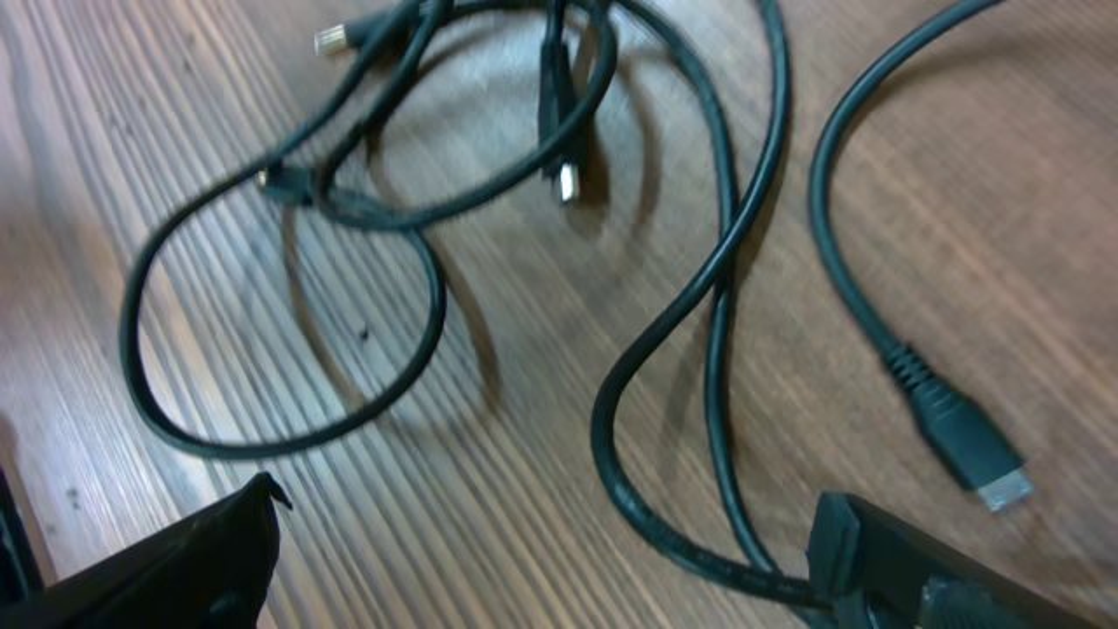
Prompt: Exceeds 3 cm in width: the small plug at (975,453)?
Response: Nope.

